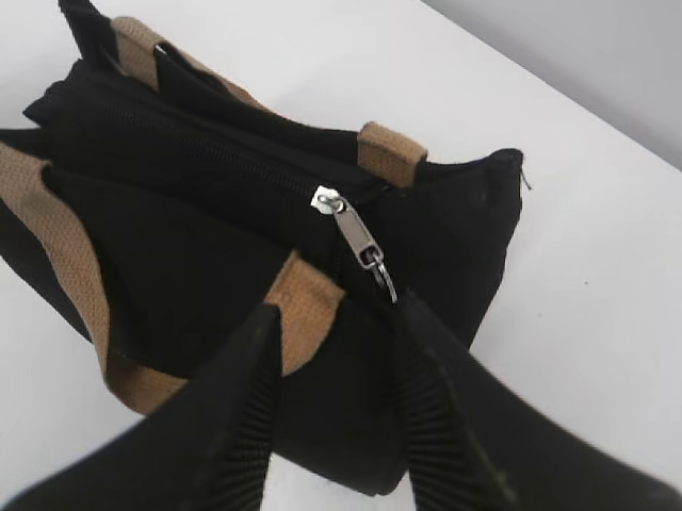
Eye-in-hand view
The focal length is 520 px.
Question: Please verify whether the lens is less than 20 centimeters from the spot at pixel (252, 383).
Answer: Yes

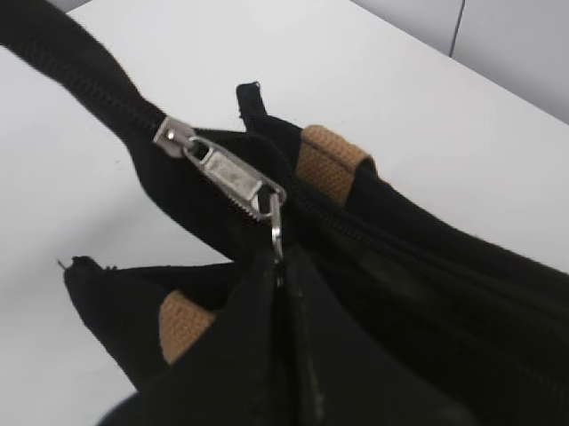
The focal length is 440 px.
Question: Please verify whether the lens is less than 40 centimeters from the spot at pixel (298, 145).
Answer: Yes

